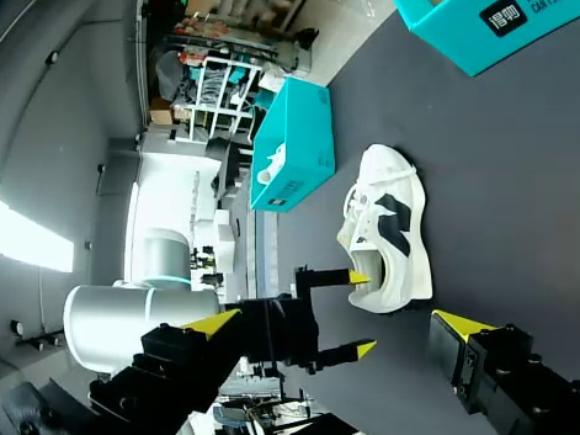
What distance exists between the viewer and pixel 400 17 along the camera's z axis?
16.74 inches

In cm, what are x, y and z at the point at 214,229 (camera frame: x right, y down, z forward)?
(-78.9, 12.4, 262.6)

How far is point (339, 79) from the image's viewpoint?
67.8 cm

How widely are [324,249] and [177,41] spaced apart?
3.33m

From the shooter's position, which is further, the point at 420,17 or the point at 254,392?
the point at 254,392

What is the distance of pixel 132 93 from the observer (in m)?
3.63

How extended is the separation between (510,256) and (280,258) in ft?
2.80

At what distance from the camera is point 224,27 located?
2696mm

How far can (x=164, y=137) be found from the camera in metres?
4.92

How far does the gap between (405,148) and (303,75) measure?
3238 mm

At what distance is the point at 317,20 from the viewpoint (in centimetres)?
311.9

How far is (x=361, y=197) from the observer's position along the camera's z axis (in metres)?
0.38

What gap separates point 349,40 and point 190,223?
11.368ft

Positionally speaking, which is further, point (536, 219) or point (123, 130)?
point (123, 130)

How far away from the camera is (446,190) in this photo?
33.0 centimetres

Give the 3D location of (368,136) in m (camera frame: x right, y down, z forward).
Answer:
(0.167, -0.179, 0.526)

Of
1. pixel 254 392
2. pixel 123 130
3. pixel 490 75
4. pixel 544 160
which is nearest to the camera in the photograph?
pixel 544 160
